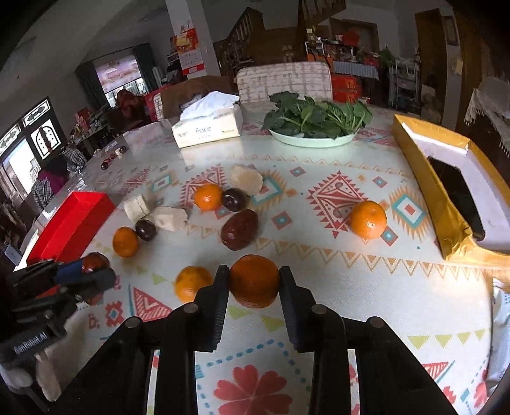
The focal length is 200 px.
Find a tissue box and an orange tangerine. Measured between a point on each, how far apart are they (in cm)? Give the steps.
Tissue box: pixel (207, 128), depth: about 35.6 cm
Orange tangerine: pixel (254, 281), depth: about 10.4 cm
Difference across the image: about 23.7 cm
Depth difference = 35.6 - 10.4 = 25.2 cm
Distance = sqrt(difference across the image^2 + depth difference^2) = sqrt(23.7^2 + 25.2^2) = 34.6 cm
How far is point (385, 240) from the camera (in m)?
0.159
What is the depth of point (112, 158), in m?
0.523
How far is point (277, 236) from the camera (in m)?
0.191
